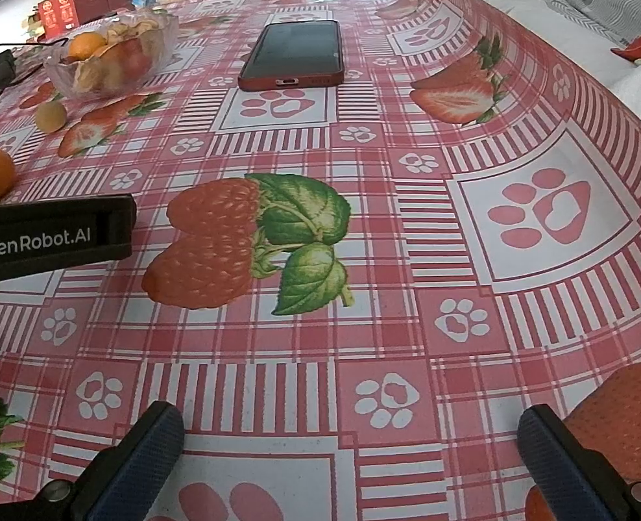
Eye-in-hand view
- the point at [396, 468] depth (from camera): 100 mm.
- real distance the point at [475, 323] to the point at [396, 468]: 57 mm.
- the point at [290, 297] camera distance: 142 mm.
